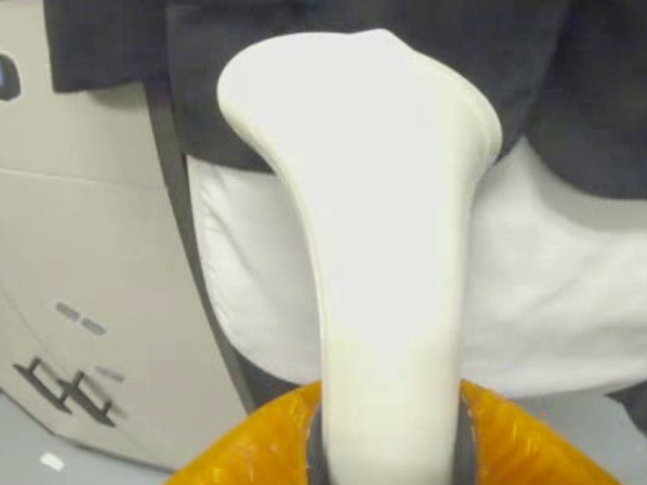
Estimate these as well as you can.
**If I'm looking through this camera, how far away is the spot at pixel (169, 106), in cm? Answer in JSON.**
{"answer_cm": 28.3}

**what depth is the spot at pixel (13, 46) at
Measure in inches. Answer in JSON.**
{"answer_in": 10.5}

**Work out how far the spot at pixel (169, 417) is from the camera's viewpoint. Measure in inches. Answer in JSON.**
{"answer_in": 25.0}

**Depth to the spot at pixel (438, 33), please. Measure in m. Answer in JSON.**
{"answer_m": 0.205}

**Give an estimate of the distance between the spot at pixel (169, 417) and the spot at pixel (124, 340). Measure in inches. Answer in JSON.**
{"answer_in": 8.0}

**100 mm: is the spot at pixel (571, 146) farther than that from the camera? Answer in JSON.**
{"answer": true}

